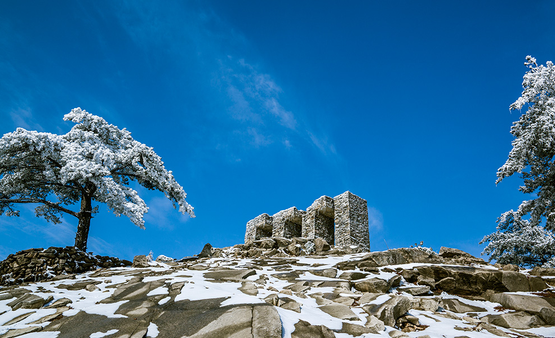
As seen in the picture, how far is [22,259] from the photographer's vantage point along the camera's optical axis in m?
9.24

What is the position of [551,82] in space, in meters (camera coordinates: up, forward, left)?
(3.86, 12.61, -12.31)

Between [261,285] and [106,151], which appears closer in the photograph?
[261,285]

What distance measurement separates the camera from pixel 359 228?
59.7 ft

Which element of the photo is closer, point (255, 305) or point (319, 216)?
point (255, 305)

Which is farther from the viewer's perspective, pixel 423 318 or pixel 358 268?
pixel 358 268

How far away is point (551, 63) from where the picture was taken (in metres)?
13.2

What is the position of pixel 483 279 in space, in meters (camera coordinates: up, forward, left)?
(-2.90, 7.27, -5.40)

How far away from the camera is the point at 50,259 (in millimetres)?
9512

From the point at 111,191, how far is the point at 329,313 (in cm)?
1032

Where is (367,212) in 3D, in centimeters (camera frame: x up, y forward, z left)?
(-300, 1917, -612)

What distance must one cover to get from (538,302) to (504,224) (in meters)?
13.8

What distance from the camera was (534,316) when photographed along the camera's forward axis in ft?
17.0

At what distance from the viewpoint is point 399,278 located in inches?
299

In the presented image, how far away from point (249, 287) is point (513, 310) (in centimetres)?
571

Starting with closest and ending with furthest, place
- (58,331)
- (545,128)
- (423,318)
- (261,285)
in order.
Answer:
(58,331)
(423,318)
(261,285)
(545,128)

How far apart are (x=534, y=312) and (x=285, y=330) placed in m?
5.06

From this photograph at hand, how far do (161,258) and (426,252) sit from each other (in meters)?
12.2

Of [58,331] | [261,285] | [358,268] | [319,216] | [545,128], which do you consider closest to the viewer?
[58,331]

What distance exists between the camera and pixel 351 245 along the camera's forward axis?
606 inches

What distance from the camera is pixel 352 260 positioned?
9834 millimetres

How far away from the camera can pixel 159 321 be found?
15.4 ft

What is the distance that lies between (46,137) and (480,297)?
52.0ft
